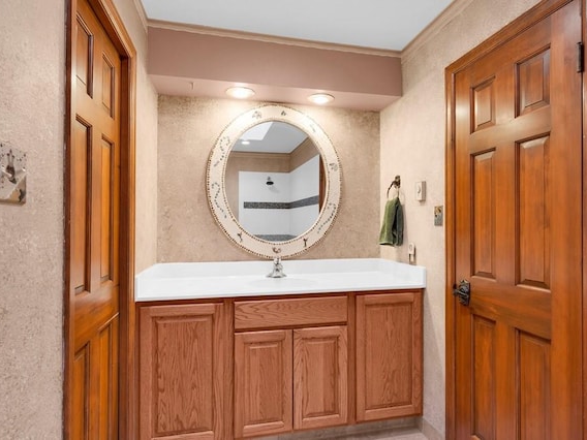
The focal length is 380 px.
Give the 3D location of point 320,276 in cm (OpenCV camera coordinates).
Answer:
(19, 39, 264)

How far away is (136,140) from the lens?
194cm

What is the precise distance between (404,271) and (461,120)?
999mm

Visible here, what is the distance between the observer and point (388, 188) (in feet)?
8.90

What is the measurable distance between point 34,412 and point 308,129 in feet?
7.29

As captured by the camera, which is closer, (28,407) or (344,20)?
(28,407)

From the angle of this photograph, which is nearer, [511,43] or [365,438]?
[511,43]

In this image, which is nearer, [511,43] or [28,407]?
[28,407]

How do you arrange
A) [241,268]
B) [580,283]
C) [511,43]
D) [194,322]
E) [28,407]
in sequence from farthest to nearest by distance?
[241,268] → [194,322] → [511,43] → [580,283] → [28,407]

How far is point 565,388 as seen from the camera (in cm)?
131

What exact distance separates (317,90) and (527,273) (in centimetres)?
158

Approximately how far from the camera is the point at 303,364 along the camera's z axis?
2.10 metres

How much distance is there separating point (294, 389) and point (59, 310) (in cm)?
140

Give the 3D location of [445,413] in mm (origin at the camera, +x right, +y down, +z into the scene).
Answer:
(820, 1042, 2012)

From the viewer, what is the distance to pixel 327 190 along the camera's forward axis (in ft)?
8.96

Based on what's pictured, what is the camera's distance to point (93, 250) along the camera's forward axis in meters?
1.44

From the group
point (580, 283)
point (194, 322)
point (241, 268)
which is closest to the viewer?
point (580, 283)

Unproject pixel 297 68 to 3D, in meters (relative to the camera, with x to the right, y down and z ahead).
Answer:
(0.02, -0.94, 2.34)

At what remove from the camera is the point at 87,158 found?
139cm

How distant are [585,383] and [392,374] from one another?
1133mm

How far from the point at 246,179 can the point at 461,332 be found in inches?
64.0

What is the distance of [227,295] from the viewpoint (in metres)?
1.99

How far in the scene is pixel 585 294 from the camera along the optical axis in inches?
48.1
